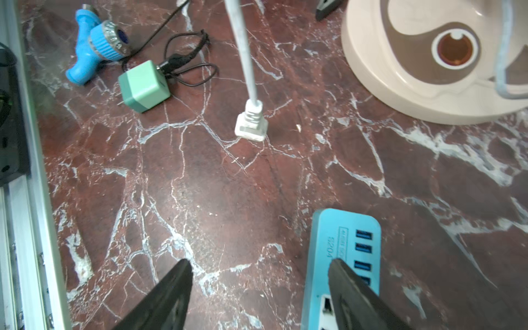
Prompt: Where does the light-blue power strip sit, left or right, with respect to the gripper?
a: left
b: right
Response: b

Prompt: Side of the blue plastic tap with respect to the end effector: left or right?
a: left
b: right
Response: a

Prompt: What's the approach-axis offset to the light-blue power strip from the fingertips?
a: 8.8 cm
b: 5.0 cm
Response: b

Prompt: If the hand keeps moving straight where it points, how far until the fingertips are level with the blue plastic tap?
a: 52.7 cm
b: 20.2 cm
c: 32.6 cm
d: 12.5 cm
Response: b

